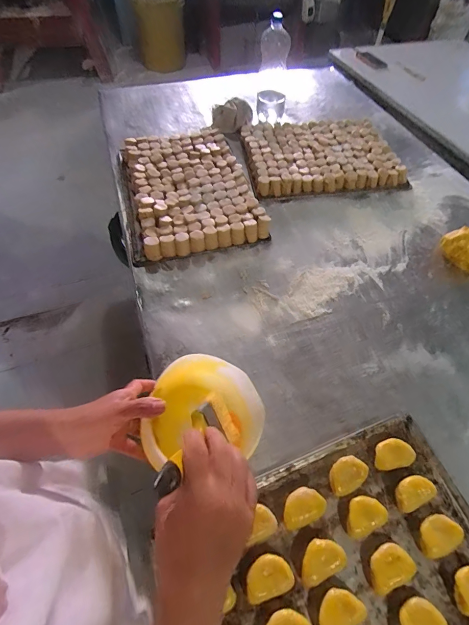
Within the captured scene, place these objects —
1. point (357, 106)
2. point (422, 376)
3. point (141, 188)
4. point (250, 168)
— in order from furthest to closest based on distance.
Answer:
point (357, 106) → point (250, 168) → point (141, 188) → point (422, 376)

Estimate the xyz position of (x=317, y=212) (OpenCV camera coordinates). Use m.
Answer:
(0.222, -0.271, 0.891)

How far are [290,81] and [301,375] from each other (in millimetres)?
1057

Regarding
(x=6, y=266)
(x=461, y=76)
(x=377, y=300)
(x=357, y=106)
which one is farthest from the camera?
(x=6, y=266)

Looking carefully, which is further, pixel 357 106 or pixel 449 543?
pixel 357 106

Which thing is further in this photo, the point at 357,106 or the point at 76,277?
the point at 76,277

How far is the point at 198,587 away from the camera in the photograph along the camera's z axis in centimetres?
34.3

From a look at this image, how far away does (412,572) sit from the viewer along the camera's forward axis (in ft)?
1.656

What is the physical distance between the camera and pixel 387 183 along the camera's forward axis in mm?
932

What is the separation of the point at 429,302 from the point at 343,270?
194 millimetres

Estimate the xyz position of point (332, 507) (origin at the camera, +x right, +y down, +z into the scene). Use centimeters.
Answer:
(14.8, 28.3, 55.9)

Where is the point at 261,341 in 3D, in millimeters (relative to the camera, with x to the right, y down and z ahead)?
(55, 50, 700)

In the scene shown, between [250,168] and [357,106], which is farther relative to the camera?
[357,106]

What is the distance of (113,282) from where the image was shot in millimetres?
1653

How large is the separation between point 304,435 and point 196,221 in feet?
1.677

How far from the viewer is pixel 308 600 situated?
20.08 inches

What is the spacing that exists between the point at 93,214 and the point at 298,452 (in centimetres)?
180.3

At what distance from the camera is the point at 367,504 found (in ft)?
1.793

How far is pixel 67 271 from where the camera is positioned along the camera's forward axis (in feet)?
5.744

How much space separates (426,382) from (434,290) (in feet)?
0.754

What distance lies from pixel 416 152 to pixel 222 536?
44.96 inches

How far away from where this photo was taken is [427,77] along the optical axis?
4.242 feet

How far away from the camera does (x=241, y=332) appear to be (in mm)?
705
